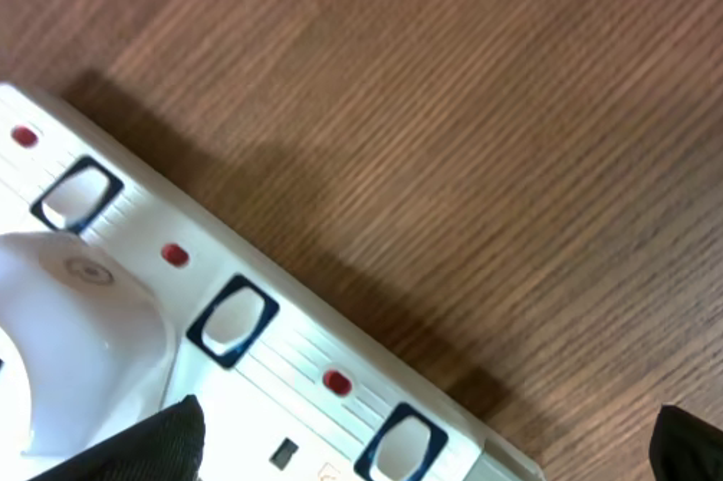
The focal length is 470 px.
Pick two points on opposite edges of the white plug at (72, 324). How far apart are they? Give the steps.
True size ≈ 4.3 cm
Endpoints: (35, 233), (110, 415)
Apparent size = √((110 − 35)² + (415 − 233)²) = 197 px
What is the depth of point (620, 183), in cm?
12.5
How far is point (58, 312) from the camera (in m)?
0.089
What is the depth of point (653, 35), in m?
0.122
